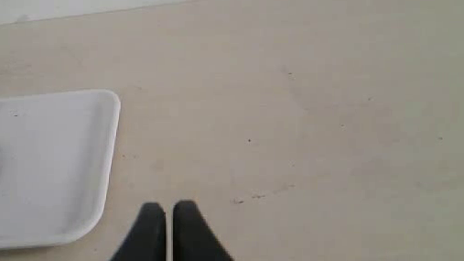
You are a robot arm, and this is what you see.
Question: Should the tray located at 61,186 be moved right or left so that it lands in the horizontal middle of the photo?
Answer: Right.

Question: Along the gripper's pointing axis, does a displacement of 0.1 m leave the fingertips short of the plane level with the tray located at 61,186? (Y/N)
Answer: Y.

